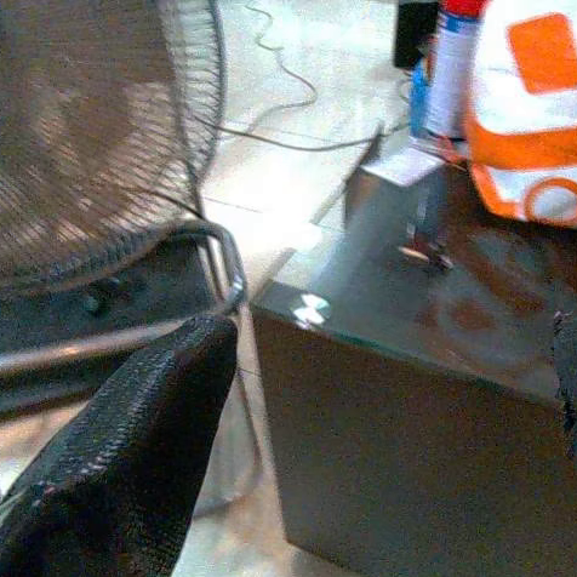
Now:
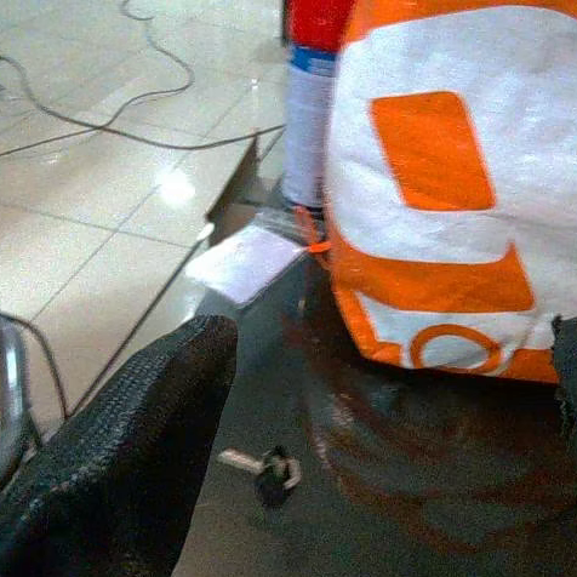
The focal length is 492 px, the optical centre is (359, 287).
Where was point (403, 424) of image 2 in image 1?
[518, 250]
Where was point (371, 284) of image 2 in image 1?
[499, 156]
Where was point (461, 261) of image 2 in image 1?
[562, 126]
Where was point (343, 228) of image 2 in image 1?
[482, 120]
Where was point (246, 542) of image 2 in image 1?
[422, 290]
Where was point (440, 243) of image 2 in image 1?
[549, 116]
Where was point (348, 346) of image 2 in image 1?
[478, 211]
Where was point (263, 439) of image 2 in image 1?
[426, 249]
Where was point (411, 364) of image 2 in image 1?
[525, 216]
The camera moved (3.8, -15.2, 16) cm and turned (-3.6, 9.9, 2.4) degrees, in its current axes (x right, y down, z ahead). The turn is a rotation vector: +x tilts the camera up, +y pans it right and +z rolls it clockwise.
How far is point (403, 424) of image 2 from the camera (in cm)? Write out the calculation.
Same point in image 1: (518, 250)
Lens distortion: small
With the camera's turn undone = (518, 250) rotated by (3.6, -9.9, -2.4) degrees = (427, 216)
Shift in y = 216 - 424 = -208 px
Pixels from centre = 216 - 287 = -71 px
Depth = (focal length * move down - pixels from centre * move ahead) / shift = (492 * (-15.2) - (-71) * 16) / (-208) = (-7478.4 - (-1136)) / (-208) = -6342.4 / (-208) = 30.5 cm
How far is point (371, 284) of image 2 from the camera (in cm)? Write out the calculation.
Same point in image 1: (499, 156)
Lens distortion: small
With the camera's turn undone = (499, 156) rotated by (3.6, -9.9, -2.4) degrees = (406, 123)
Shift in y = 123 - 284 = -161 px
Pixels from centre = 123 - 287 = -164 px
Depth = (focal length * move down - pixels from centre * move ahead) / shift = (492 * (-15.2) - (-164) * 16) / (-161) = (-7478.4 - (-2624)) / (-161) = -4854.4 / (-161) = 30.2 cm
